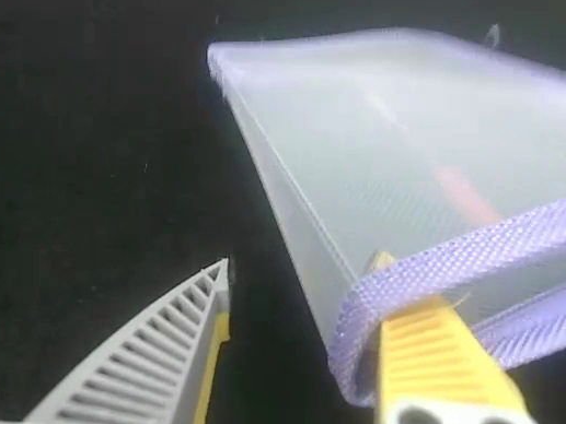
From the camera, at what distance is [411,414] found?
82mm

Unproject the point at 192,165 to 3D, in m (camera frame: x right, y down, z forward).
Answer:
(-0.047, -0.024, 0.259)

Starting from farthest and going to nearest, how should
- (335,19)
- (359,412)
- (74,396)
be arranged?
(335,19) → (359,412) → (74,396)

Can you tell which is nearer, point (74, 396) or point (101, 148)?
point (74, 396)

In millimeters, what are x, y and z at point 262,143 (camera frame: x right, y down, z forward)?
(-10, -34, 246)

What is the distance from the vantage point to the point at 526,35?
0.379m

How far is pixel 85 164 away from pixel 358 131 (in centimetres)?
13.8

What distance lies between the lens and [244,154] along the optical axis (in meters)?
0.260

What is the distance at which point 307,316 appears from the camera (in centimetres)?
21.9

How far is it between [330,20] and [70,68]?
17.9cm

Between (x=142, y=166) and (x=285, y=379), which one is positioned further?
(x=142, y=166)

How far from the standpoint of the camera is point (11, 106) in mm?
265

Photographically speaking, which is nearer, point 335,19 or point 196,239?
point 196,239

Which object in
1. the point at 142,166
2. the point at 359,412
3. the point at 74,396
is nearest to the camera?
the point at 74,396

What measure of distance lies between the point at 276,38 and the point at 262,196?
135 mm

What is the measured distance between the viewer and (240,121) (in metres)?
0.260

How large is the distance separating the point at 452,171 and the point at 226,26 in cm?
18.6

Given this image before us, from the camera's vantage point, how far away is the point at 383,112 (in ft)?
0.873

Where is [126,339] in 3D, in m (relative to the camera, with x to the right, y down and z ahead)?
(-0.030, 0.024, 0.097)

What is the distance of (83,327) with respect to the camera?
204mm

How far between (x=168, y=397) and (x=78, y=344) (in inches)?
5.19

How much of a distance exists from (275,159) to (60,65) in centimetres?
14.7

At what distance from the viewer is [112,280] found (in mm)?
217
